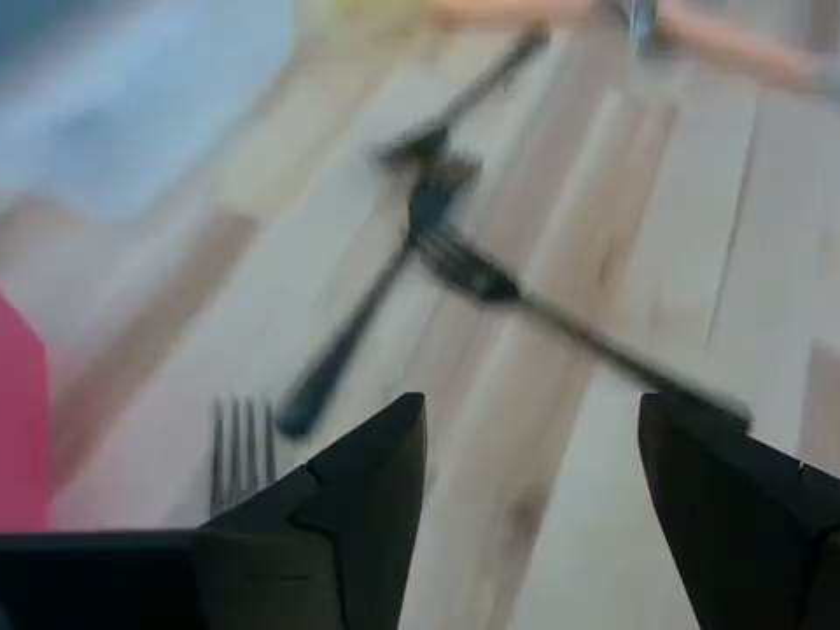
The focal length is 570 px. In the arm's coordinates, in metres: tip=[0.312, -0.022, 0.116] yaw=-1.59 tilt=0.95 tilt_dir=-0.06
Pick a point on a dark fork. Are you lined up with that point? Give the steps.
Dark fork: at (459, 263)
Spot straight below the gripper: (497, 556)
Error right in the picture ≈ -0.017 m
Error up in the picture ≈ 0.133 m
Picture right, in the arm's axes = (cos(yaw), sin(yaw)) = (cos(-1.59), sin(-1.59)) = (-0.019, -1.000)
Picture up, in the arm's axes = (-sin(yaw), cos(yaw)) = (1.000, -0.019)
Move = error right × picture right + error up × picture up = -0.017 × (-0.019, -1.000) + 0.133 × (1.000, -0.019) = (0.133, 0.014) m
Goal = tip + move = (0.312, -0.022) + (0.133, 0.014) = (0.445, -0.008) m
Length of the move = √(0.133² + 0.014²) = 0.134 m
Lined up (within 0.02 m)? 0.134 ≥ 0.02, so no
